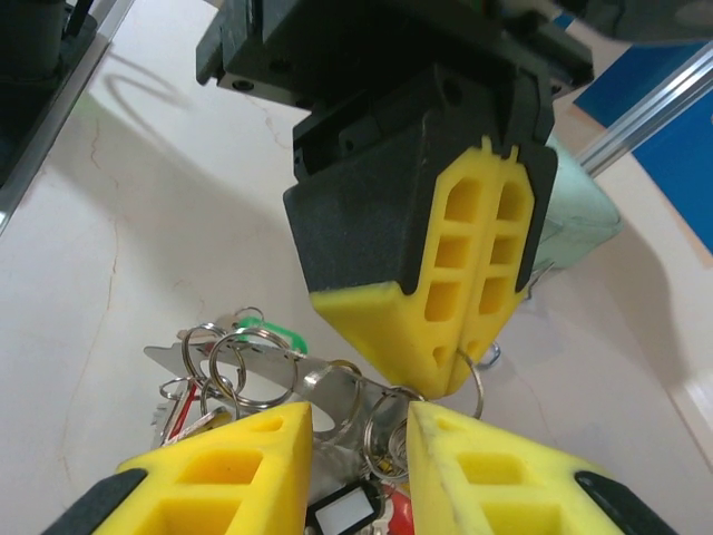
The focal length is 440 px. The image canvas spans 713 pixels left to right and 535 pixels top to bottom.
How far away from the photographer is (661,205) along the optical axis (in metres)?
0.670

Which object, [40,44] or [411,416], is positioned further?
[40,44]

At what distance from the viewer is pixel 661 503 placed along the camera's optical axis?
1.340 feet

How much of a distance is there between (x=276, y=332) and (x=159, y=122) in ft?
0.624

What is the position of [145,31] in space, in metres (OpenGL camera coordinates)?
(-0.188, 0.212, -0.389)

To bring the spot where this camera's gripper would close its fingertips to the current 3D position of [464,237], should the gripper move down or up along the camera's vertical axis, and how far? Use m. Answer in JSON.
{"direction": "up", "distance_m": 0.040}

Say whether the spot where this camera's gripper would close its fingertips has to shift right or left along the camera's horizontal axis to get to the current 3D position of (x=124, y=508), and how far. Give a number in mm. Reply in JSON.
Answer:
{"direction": "left", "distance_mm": 31}

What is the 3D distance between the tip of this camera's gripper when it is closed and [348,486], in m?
0.173

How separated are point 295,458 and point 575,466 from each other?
0.044 metres

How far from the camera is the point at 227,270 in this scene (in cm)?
28.7

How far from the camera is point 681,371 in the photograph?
0.586 metres

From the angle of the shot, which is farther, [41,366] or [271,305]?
[271,305]

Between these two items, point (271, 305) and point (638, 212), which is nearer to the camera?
point (271, 305)

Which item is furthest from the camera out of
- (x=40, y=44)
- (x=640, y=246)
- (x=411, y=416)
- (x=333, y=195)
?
(x=640, y=246)

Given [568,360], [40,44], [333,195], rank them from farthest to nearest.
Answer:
[568,360] → [40,44] → [333,195]

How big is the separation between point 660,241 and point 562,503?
0.745 meters

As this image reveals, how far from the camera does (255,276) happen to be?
0.297 meters

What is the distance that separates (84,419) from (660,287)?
72.5 centimetres

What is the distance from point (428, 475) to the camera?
0.229ft

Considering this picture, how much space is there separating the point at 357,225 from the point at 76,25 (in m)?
0.336

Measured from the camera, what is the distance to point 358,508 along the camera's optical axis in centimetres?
24.1

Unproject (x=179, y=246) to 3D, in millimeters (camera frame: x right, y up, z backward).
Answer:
(-111, 13, -277)

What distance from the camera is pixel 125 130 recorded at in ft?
1.010

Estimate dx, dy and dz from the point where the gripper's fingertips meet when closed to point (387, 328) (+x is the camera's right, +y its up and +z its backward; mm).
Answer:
(6, 20, -5)

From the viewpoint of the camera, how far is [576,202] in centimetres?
50.0

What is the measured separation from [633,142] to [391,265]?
2.666ft

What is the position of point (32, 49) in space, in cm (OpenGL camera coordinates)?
(-18.7, 12.7, -25.2)
